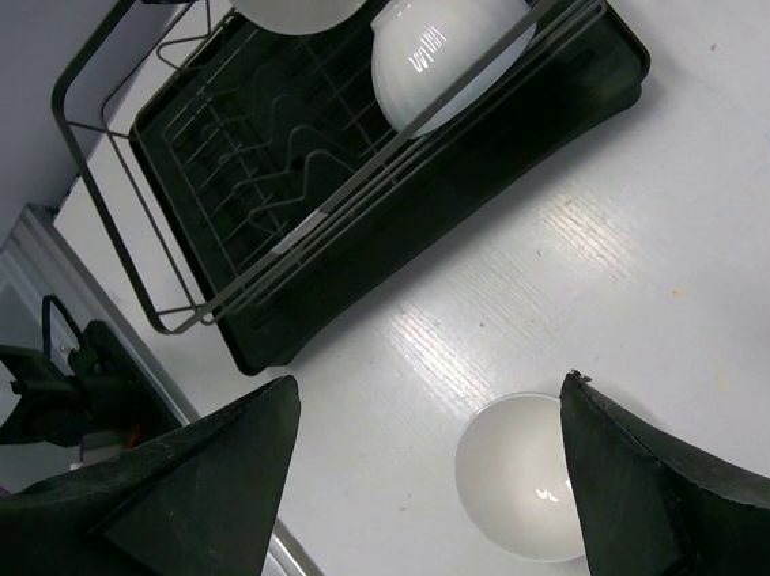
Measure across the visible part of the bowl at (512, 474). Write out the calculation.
Physical size ~ 11.3 cm
Edge pixels: (500, 399), (527, 559)
Apparent size = sqrt((527 - 500)**2 + (559 - 399)**2) = 162 px
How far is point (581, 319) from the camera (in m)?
0.42
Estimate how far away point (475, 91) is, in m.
0.31
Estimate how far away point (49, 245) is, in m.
0.65
